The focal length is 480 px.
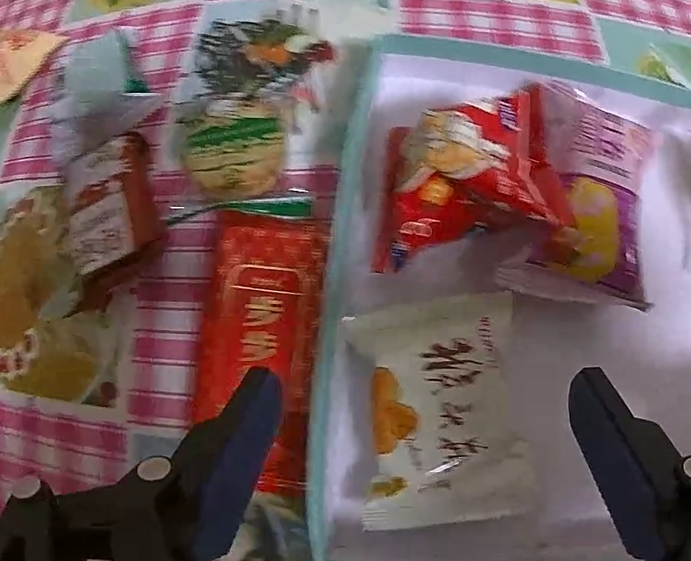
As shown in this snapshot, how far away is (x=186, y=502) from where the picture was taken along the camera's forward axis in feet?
0.24

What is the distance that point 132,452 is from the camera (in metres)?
0.19

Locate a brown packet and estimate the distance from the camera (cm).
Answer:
(105, 208), 19.4 cm

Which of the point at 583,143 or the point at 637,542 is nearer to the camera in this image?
the point at 637,542

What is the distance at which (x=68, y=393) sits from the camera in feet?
0.65

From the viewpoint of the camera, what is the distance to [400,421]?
0.539 ft

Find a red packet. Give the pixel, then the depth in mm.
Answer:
[471,185], 159 mm

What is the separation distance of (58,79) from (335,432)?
0.780 feet

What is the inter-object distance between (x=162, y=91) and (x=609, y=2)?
291 mm

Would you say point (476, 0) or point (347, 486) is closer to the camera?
point (347, 486)

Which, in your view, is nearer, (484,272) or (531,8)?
(484,272)

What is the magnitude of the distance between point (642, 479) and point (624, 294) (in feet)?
0.39

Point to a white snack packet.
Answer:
(444,431)

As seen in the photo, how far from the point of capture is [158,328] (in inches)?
8.00

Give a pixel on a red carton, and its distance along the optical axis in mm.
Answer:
(263,331), 188 mm

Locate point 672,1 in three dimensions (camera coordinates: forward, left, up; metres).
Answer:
(0.242, -0.235, 0.208)

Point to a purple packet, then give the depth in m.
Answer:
(602, 200), 0.162 m

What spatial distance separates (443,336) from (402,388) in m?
0.02

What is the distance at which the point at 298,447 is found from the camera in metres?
0.18

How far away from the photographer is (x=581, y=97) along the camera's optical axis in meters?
0.21

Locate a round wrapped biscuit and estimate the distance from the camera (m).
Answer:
(233, 154), 0.199 m

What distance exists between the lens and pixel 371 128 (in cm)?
21.8

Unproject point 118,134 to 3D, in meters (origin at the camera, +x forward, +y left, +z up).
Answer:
(0.228, 0.127, 0.076)
